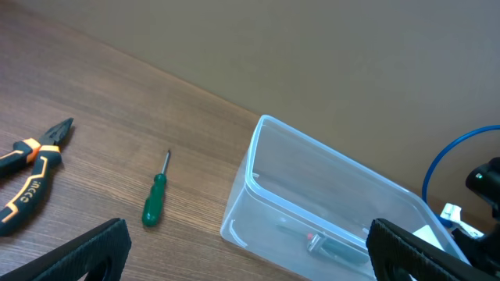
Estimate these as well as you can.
**Question:** Cropping away the upper part of the picture bit by bit, which of the pliers at 32,151 or the screwdriver at 153,206 is the last to remain?
**Answer:** The screwdriver

**Question:** If you scatter-plot the objects' pixel coordinates on matplotlib's default y-up axes without inverting them, which of the pliers at 32,151 or the screwdriver at 153,206 is plotted lower?
**Answer:** The pliers

**Question:** Wiping the photo from its left edge toward its right edge, which gets reached sooner, the screwdriver at 153,206 or the pliers at 32,151?
**Answer:** The pliers

**Question:** If a tool must reach the screwdriver at 153,206 from the side not facing the pliers at 32,151, is that right or left, from the camera's view?
**Answer:** Right

